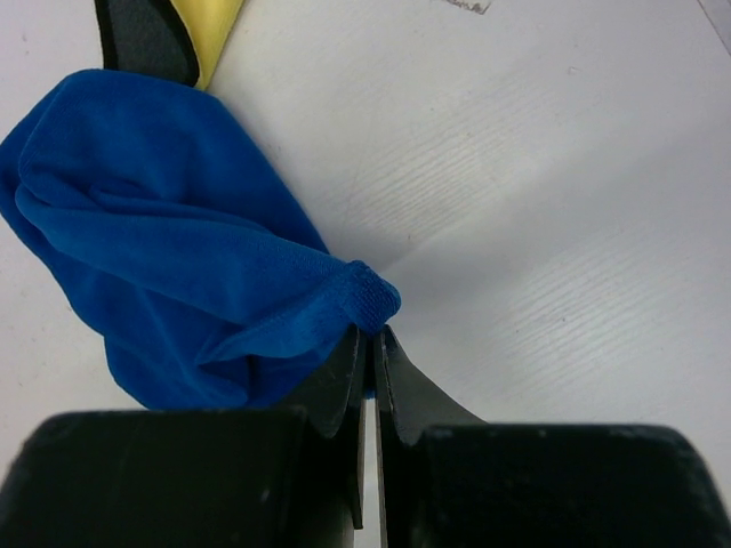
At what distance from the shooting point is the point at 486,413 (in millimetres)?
267

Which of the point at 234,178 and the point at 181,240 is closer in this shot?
the point at 181,240

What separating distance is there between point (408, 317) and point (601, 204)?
12.2cm

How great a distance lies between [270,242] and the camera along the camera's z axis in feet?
0.637

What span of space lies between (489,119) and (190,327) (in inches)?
8.21

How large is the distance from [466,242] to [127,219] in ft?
0.627

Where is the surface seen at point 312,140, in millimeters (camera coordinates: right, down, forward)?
(-37, -83, 264)

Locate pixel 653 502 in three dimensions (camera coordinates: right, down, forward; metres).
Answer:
(0.019, 0.015, 0.030)

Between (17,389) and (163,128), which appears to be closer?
(163,128)

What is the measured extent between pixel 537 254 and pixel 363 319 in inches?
5.76

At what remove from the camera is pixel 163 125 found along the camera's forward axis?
10.24 inches

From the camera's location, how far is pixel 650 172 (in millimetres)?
229

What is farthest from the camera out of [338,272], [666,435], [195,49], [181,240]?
[195,49]

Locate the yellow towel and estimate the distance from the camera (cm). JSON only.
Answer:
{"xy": [211, 27], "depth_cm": 25.2}

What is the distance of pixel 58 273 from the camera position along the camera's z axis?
0.291 m

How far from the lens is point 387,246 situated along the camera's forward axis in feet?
0.867

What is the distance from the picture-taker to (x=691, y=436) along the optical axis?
0.244 metres

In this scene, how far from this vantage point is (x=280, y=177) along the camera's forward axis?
272mm
